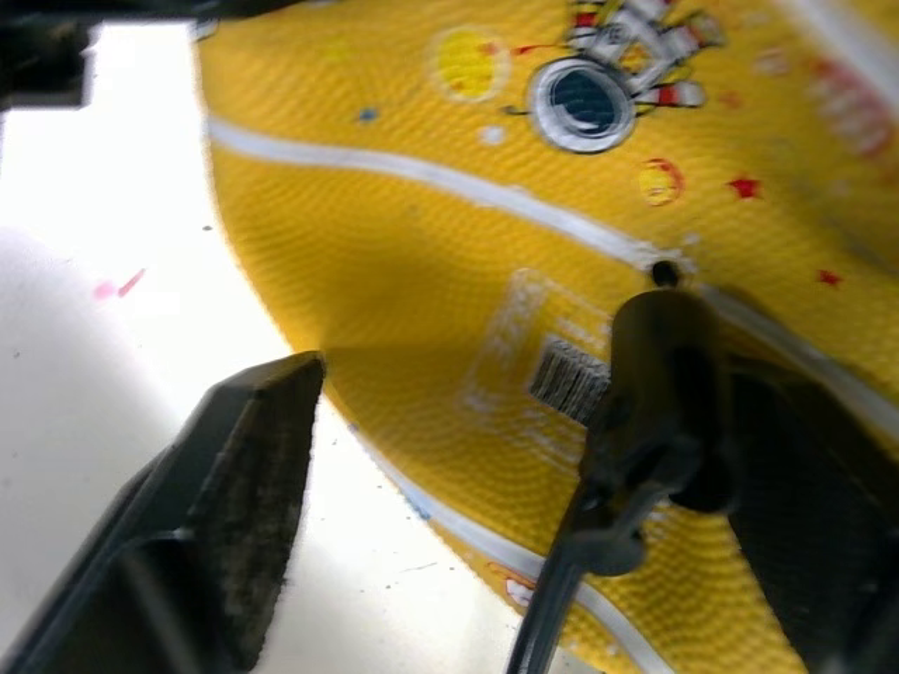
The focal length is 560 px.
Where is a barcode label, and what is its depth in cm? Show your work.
Position in the image: (569, 382)
Edges: (553, 407), (584, 352)
Size in pixels = √((584 - 553)² + (407 - 352)²) = 63 px
Physical size ≈ 1.1 cm
Depth = focal length · physical size / size in pixels = 560 · 1.1 / 63 = 9.8 cm
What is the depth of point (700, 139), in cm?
8.4
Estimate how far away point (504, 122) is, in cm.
9.3
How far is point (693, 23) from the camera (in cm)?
7.8
